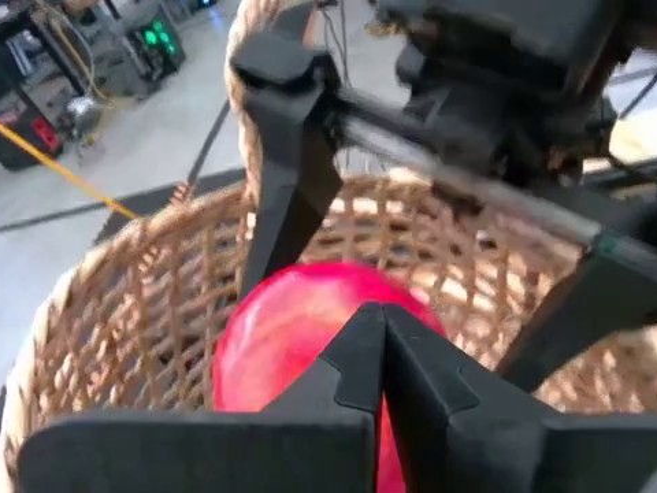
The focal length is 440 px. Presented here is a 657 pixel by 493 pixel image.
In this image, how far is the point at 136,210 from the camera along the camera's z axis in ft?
8.089

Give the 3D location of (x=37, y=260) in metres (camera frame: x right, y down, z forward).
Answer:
(-1.623, 0.080, 2.490)

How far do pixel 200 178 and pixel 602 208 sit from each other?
2.500 metres

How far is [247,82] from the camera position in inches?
6.25

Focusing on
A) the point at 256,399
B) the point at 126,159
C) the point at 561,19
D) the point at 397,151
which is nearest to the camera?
the point at 561,19

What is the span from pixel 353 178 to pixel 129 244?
0.126 metres

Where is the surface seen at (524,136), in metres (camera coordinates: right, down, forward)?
(0.060, -0.033, 0.133)

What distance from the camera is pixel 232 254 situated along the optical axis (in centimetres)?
29.2

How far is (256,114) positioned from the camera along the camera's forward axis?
0.153m

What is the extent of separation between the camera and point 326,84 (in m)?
0.155

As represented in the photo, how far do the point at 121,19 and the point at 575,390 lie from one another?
14.268 ft

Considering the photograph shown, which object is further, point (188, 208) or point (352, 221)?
point (352, 221)

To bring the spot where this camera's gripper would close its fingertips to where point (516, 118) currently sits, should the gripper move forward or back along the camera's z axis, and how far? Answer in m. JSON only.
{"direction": "forward", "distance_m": 0.022}

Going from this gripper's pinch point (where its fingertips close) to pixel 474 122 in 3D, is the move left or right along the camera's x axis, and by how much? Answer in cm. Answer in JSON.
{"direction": "right", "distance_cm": 3.1}

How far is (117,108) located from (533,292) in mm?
4180

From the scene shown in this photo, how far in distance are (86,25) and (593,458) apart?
14.488 ft

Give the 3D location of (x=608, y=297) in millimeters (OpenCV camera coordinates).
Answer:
(75, 14, 115)

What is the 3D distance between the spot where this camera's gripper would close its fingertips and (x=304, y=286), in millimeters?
30

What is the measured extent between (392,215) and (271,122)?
134mm

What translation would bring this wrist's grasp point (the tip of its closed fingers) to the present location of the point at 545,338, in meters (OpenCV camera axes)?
(0.049, 0.006, 0.014)

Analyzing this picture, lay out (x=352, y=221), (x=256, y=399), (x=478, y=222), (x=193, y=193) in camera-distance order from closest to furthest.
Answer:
(x=256, y=399) < (x=478, y=222) < (x=352, y=221) < (x=193, y=193)

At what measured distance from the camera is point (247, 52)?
15.5cm

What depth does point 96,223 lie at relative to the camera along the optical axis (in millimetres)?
2568

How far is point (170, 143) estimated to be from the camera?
115.63 inches

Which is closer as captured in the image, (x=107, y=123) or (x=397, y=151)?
(x=397, y=151)

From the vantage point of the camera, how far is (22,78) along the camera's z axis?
3.404m

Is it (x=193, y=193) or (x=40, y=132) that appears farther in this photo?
(x=40, y=132)
